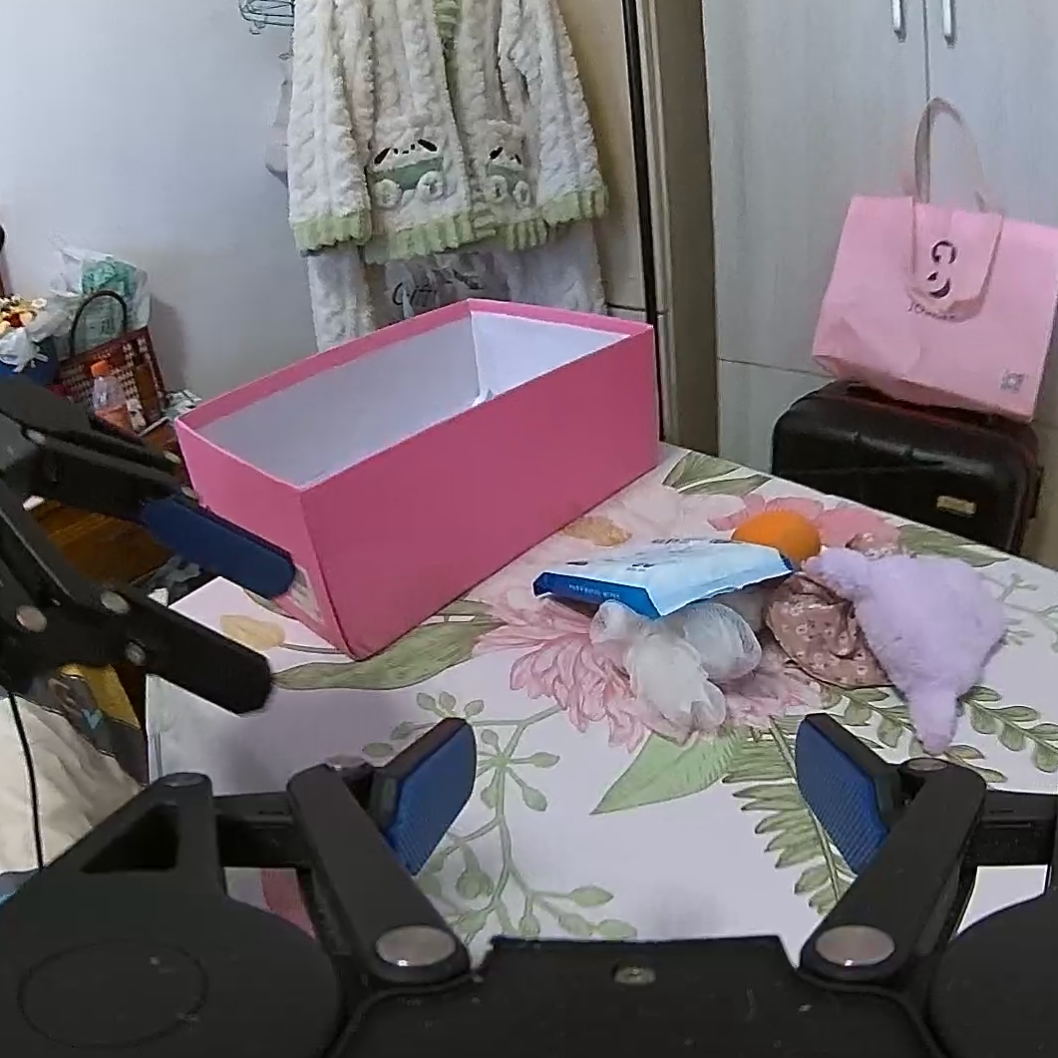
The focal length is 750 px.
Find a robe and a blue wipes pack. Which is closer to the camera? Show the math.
Robe: pixel (443, 118), depth ≈ 100.1 cm
Blue wipes pack: pixel (672, 576), depth ≈ 33.4 cm
Depths: 33.4 < 100.1
Closer: blue wipes pack
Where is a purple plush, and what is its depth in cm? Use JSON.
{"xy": [931, 630], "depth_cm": 32.3}
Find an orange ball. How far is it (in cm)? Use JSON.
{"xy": [780, 533], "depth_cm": 37.9}
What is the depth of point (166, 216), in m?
1.240
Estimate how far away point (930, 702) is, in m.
0.316
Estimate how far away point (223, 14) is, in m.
1.091
